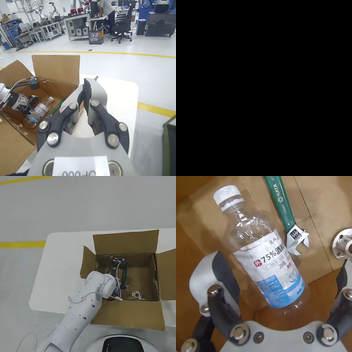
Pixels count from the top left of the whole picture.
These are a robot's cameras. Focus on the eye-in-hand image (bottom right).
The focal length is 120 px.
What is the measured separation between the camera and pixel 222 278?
9.1 centimetres

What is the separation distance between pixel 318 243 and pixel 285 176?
0.11 meters

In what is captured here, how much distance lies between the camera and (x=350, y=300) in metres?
0.07

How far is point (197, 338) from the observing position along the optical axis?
76mm

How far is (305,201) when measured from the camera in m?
0.16

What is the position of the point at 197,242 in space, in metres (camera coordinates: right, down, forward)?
(-0.103, -0.034, 0.197)

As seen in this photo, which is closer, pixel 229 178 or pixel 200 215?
pixel 229 178

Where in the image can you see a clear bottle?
(265, 251)

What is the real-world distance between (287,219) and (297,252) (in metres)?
0.06

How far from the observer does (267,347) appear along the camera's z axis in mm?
56

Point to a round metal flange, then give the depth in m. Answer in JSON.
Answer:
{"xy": [348, 245], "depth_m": 0.156}

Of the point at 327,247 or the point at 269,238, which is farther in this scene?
the point at 327,247

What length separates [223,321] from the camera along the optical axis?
0.07 m

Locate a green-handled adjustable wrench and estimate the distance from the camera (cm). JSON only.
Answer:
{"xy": [279, 197], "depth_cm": 15.1}

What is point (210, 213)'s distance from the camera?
0.18 m

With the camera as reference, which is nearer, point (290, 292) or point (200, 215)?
point (290, 292)

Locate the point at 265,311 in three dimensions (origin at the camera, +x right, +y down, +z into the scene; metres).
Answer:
(0.003, 0.089, 0.227)

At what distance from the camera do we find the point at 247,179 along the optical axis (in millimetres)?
153

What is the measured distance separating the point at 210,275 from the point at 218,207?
12.9 cm

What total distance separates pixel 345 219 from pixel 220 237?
0.20 meters
